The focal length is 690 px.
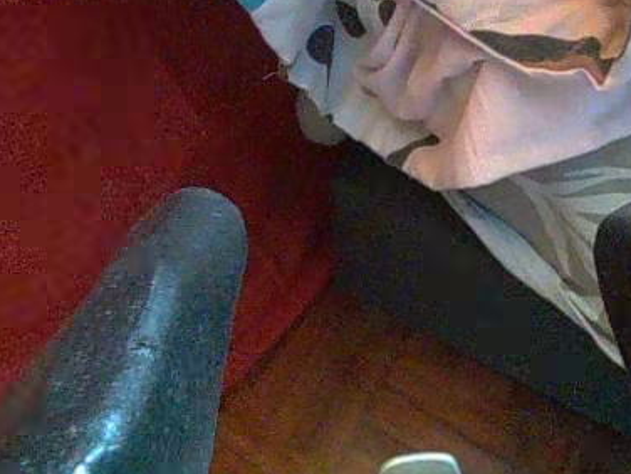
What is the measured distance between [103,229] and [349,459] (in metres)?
0.31

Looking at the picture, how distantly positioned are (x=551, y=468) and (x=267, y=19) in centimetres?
46.4

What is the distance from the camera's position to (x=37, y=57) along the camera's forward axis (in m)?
0.30

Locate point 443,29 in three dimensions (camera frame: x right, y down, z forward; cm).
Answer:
(4.6, -7.5, 23.5)

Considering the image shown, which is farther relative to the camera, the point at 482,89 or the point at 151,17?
the point at 151,17

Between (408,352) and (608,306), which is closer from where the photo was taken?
(608,306)

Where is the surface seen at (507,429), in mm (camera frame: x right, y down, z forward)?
(164, 165, 578)

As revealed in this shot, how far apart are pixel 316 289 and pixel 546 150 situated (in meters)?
0.39

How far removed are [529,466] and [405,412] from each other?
0.369ft

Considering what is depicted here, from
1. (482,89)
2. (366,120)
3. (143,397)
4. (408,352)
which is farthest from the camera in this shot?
(408,352)

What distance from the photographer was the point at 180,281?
0.08 metres

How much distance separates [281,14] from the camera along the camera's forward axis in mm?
262

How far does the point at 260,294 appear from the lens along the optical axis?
56.8cm

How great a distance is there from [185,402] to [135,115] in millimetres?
328

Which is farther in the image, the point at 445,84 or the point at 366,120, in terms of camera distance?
the point at 366,120

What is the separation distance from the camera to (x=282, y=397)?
0.61m

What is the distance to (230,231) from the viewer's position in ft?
0.32

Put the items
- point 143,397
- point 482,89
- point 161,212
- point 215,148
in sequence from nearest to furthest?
point 143,397 < point 161,212 < point 482,89 < point 215,148

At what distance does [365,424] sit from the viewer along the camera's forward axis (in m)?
0.59

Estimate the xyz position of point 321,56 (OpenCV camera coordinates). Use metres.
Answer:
(0.002, -0.083, 0.308)

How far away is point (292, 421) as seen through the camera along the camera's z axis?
23.61 inches

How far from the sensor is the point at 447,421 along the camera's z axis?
587mm

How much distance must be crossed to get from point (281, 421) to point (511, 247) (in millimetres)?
305
